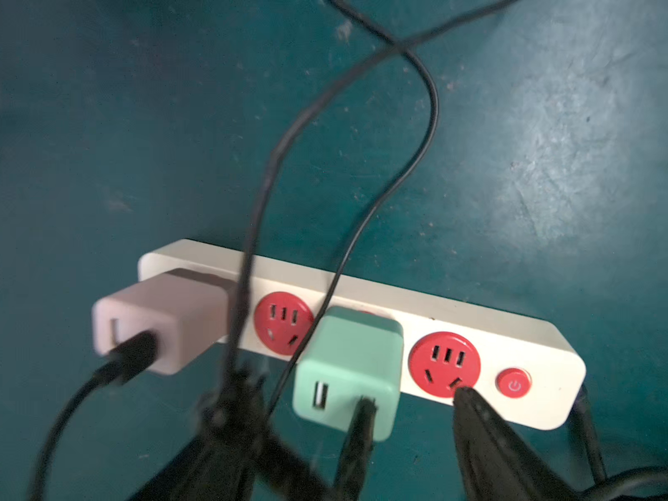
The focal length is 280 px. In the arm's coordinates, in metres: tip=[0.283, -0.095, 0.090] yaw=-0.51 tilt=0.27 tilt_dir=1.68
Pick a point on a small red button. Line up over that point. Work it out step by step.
Small red button: pixel (512, 380)
Where the gripper would land: (360, 402)
Gap right in the image ≈ 0.069 m
Gap up in the image ≈ -0.025 m (as if seen from straight overhead; perspective puts the point's pixel above the landing spot)
Image right, in the arm's axes = (cos(yaw), sin(yaw)) = (cos(-0.51), sin(-0.51)) = (0.873, -0.488)
Image up, in the arm's axes = (-sin(yaw), cos(yaw)) = (0.488, 0.873)
Move = gap right * image right + gap up * image up = 0.069 * (0.873, -0.488) + (-0.025) * (0.488, 0.873) = (0.048, -0.055) m
Goal = tip + move = (0.283, -0.095) + (0.048, -0.055) = (0.331, -0.150) m
Distance to move = sqrt(0.048^2 + (-0.055)^2) = 0.073 m
Lined up already (within 0.02 m)? 0.073 >= 0.02, so no
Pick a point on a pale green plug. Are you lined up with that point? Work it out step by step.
Pale green plug: pixel (350, 360)
Where the gripper would land: (360, 402)
Gap right in the image ≈ -0.006 m
Gap up in the image ≈ 0.004 m
Image right, in the arm's axes = (cos(yaw), sin(yaw)) = (cos(-0.51), sin(-0.51)) = (0.873, -0.488)
Image up, in the arm's axes = (-sin(yaw), cos(yaw)) = (0.488, 0.873)
Move = gap right * image right + gap up * image up = -0.006 * (0.873, -0.488) + 0.004 * (0.488, 0.873) = (-0.003, 0.006) m
Goal = tip + move = (0.283, -0.095) + (-0.003, 0.006) = (0.280, -0.089) m
Distance to move = sqrt((-0.003)^2 + 0.006^2) = 0.007 m
Lined up (within 0.02 m)? 0.007 < 0.02, so yes
